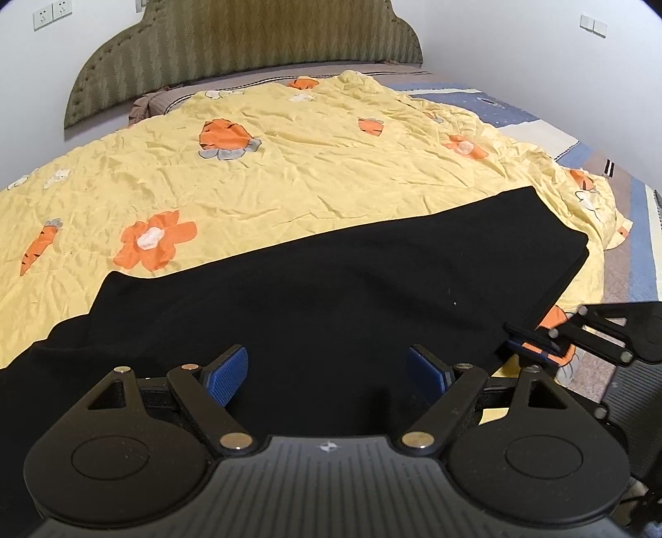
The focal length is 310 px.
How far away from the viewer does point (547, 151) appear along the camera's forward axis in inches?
29.66

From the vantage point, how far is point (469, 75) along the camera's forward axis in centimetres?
160.4

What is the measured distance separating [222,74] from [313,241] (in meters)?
1.30

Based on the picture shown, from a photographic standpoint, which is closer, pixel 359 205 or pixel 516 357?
pixel 516 357

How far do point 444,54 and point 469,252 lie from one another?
2159 millimetres

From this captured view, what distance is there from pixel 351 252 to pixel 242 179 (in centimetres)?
20.0

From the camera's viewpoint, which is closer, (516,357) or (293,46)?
(516,357)

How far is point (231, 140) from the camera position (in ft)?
1.51

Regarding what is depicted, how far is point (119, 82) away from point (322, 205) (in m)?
1.18

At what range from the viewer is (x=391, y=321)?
224 mm

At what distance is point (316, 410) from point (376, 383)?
0.04 m

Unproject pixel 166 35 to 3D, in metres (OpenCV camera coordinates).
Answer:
(-0.645, -0.971, 0.834)

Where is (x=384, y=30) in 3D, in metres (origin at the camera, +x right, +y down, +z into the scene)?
(0.351, -1.509, 1.438)

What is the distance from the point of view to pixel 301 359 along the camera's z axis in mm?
196

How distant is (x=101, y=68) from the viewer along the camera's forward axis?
29.37 inches

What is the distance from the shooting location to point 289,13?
42.12 inches

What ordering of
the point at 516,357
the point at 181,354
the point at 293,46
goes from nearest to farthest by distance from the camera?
the point at 181,354, the point at 516,357, the point at 293,46

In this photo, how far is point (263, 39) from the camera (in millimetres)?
1107

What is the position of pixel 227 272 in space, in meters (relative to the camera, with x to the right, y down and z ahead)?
(-0.082, -0.004, 0.245)

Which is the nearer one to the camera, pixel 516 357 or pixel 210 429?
pixel 210 429

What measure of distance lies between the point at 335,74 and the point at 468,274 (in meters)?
1.26

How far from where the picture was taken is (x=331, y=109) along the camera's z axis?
1.906 ft

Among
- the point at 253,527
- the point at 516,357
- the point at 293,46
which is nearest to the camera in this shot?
the point at 253,527
